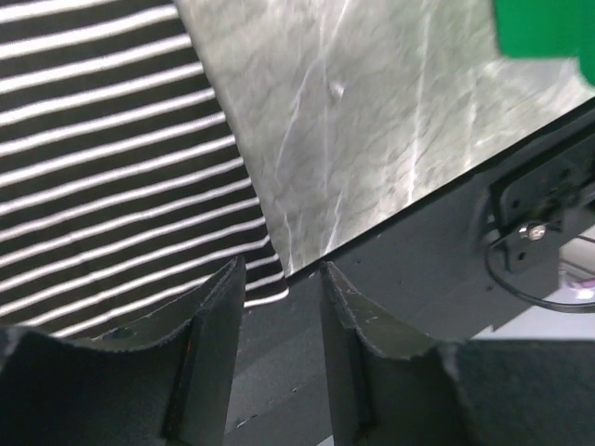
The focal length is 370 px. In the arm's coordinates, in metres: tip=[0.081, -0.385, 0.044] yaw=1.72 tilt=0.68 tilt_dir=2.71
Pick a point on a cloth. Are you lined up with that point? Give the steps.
Cloth: at (128, 200)
Where the gripper would land if it went straight down: (259, 243)
Gap right in the picture ≈ -0.055 m
Gap up in the picture ≈ 0.026 m
Picture right, in the arm's axes = (cos(yaw), sin(yaw)) = (cos(1.72), sin(1.72)) = (-0.149, 0.989)
Picture up, in the arm's axes = (-sin(yaw), cos(yaw)) = (-0.989, -0.149)
Move = gap right × picture right + gap up × picture up = -0.055 × (-0.149, 0.989) + 0.026 × (-0.989, -0.149) = (-0.018, -0.058) m
Goal = tip + move = (0.081, -0.385) + (-0.018, -0.058) = (0.063, -0.443) m
Length of the move = √((-0.018)² + (-0.058)²) = 0.061 m
Lined up (within 0.02 m)? 0.061 ≥ 0.02, so no
